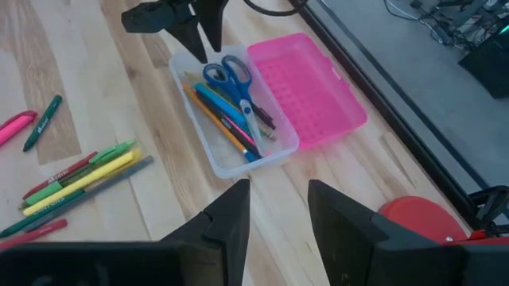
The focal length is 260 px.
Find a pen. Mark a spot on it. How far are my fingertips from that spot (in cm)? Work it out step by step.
Where the fingertips would meet: at (280, 188), depth ≈ 10.9 cm
Pen: at (56, 102), depth ≈ 35.0 cm
Ahead = object depth - fingertip depth = 35.0 - 10.9 = 24.1 cm
Right of the fingertips ≈ -28.3 cm
Down from the fingertips ≈ -7.6 cm
Straight-line distance = √(ahead² + right² + down²) = √(24.1² + (-28.3)² + (-7.6)²) = 37.9 cm
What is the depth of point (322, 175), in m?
0.400
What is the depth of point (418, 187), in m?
0.433
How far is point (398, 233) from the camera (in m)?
0.062
